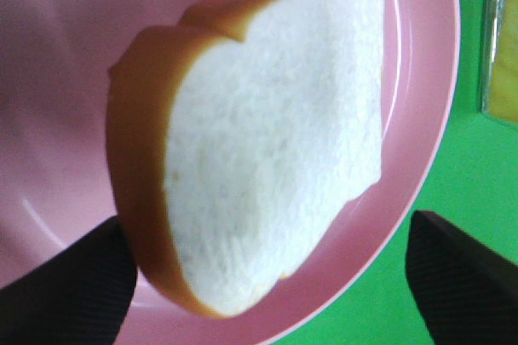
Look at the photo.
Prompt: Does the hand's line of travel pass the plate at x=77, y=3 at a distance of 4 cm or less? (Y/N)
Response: N.

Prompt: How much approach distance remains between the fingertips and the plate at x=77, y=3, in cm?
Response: 3.0

